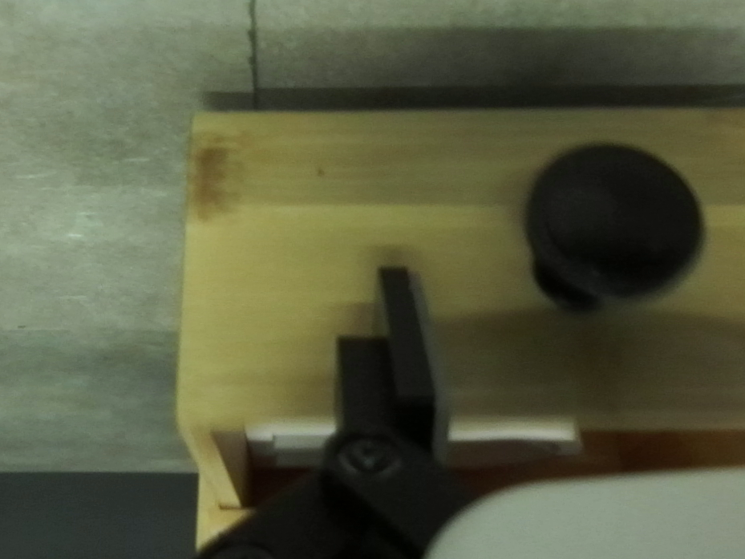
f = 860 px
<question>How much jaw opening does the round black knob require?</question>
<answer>3.2 centimetres</answer>
